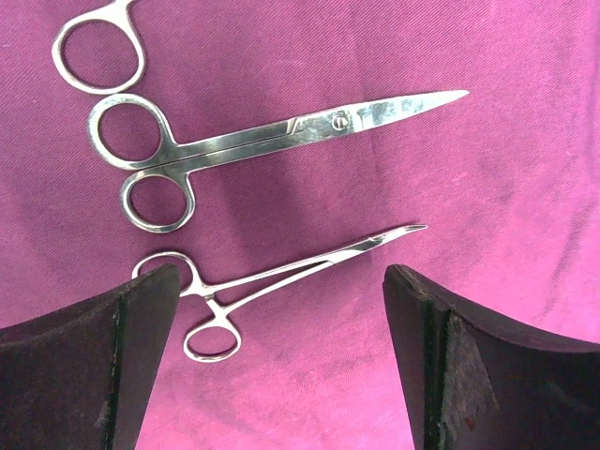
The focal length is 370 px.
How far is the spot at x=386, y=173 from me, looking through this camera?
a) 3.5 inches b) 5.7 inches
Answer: b) 5.7 inches
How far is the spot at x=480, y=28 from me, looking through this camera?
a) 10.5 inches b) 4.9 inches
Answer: b) 4.9 inches
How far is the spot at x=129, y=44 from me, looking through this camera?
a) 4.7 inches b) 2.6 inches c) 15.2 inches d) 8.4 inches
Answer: a) 4.7 inches
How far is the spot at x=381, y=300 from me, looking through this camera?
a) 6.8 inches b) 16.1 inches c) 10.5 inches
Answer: a) 6.8 inches
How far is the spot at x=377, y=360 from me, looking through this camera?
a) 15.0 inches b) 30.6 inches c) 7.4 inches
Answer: c) 7.4 inches
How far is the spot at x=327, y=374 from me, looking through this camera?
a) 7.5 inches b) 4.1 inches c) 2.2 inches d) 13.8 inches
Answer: a) 7.5 inches
